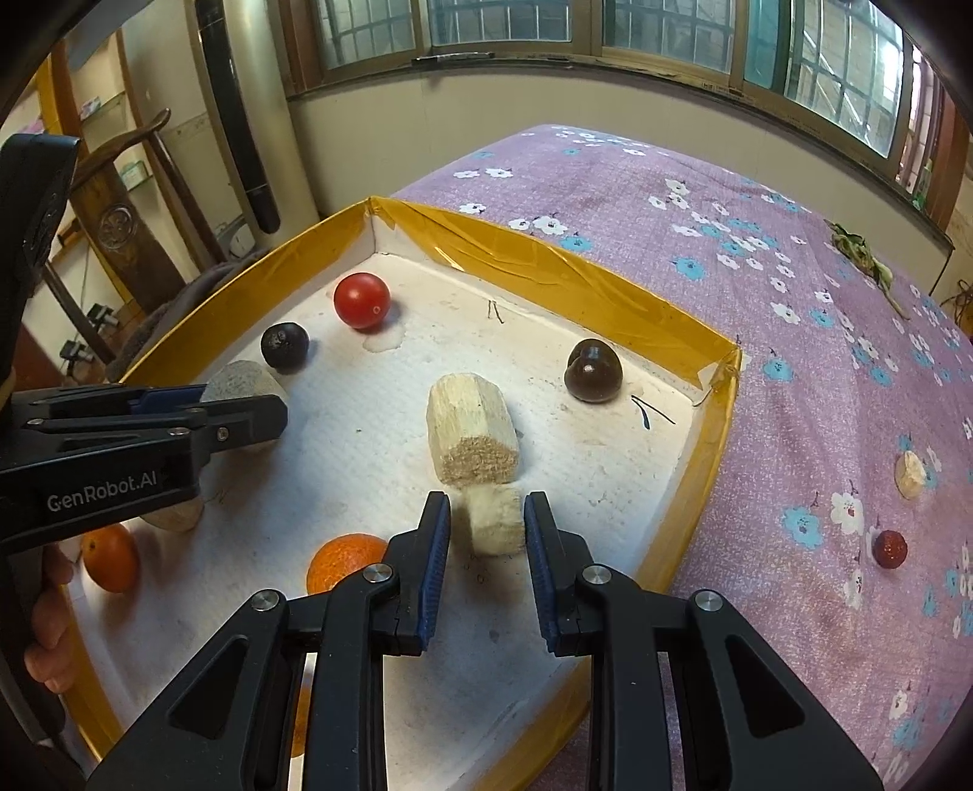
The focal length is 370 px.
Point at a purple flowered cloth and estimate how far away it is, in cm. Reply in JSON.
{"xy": [791, 365], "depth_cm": 16.8}
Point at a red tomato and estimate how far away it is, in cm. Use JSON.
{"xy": [362, 300], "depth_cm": 17.2}
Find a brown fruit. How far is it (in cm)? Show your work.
Location: (593, 372)
Endpoints: (587, 403), (602, 341)
Size in the image = sqrt((602 - 587)**2 + (403 - 341)**2) = 64 px
True size ~ 2.7 cm
Depth = focal length * true size / size in the image = 370 * 2.7 / 64 = 15.6 cm
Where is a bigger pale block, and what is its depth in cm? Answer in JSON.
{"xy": [473, 429], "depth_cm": 12.0}
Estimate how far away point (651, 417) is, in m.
0.155
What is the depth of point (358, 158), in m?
1.342
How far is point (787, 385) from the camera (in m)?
0.159
